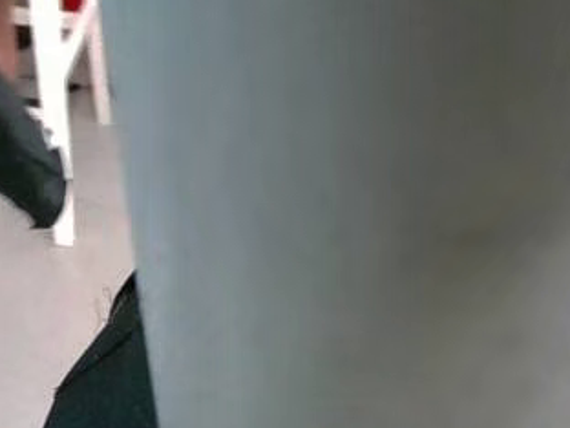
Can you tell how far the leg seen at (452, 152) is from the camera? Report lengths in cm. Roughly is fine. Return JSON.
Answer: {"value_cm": 5}
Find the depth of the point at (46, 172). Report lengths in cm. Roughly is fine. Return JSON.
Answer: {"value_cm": 20}
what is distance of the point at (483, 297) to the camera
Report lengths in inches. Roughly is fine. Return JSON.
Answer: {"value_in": 2}
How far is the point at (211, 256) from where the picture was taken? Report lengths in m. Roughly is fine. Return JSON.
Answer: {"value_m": 0.05}
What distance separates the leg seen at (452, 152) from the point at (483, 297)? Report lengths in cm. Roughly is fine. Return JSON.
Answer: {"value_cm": 1}
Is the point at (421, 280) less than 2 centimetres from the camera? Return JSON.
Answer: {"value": false}
